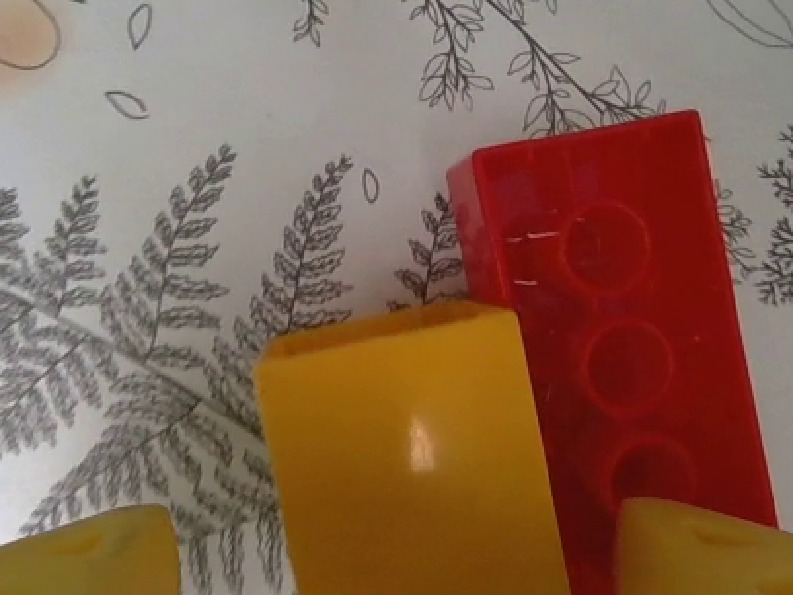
A vertical line sweeps across the photo from left to right. Which does it reach last, the yellow lego brick located at column 412, row 514 or the red lego brick located at column 616, row 311? the red lego brick
Hit the red lego brick located at column 616, row 311 sideways toward the nearest side edge of the frame. Which way is that, right or left? right
Going from the bottom of the image toward the top, which do you get to later: the red lego brick located at column 616, row 311 or the yellow lego brick located at column 412, row 514? the red lego brick
